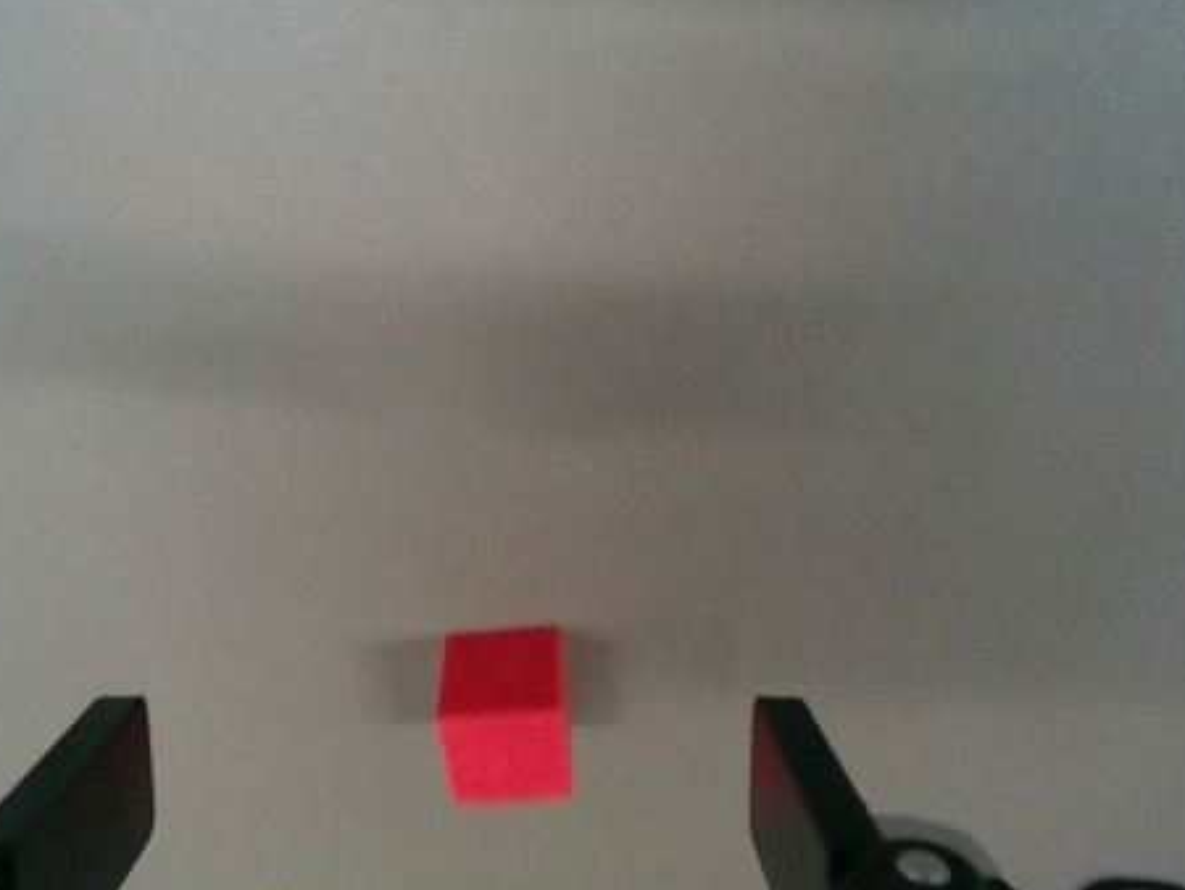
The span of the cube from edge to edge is 3.5cm.
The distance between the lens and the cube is 27.1cm.
